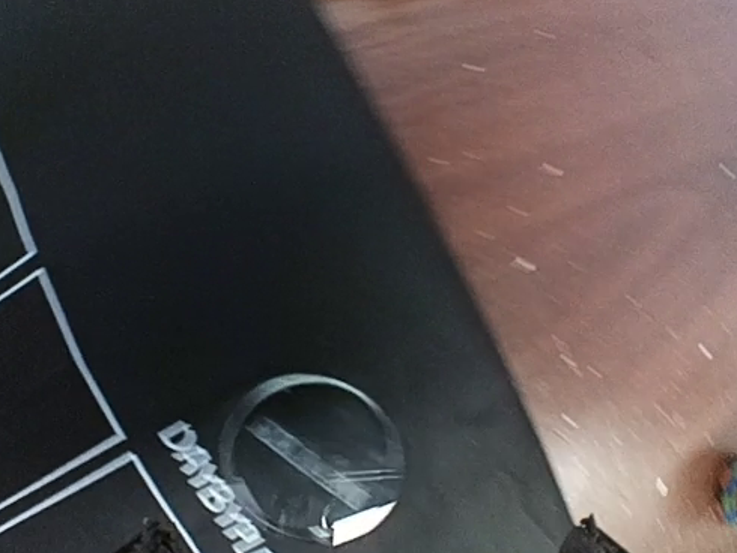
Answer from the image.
Query: Tell me the distance from the viewpoint to the spot at pixel (125, 310).
A: 76 millimetres
B: 165 millimetres
Result: B
Query: Depth of the spot at pixel (621, 392) from the viewer?
A: 379 millimetres
B: 205 millimetres
Result: B
Query: What distance is the spot at pixel (77, 214) from the camera at?
A: 166 millimetres
B: 18 millimetres
C: 38 millimetres
D: 79 millimetres
Result: A
Query: Estimate depth: the spot at pixel (20, 514).
A: 585 millimetres
B: 293 millimetres
C: 146 millimetres
D: 1171 millimetres
Result: C
Query: Find the distance between the spot at pixel (504, 379) and the spot at pixel (621, 392).
A: 66 millimetres
B: 133 millimetres
C: 545 millimetres
D: 269 millimetres
Result: A
Query: Compute the depth of the spot at pixel (54, 459) in camera coordinates.
A: 248 millimetres
B: 153 millimetres
Result: B
Query: Tell me how far into the scene the spot at pixel (20, 505) sits, measured from the camera.
A: 47 millimetres
B: 147 millimetres
C: 100 millimetres
D: 68 millimetres
Result: B
Query: Depth to the spot at pixel (504, 379), please.
A: 187 millimetres
B: 362 millimetres
C: 700 millimetres
Result: A
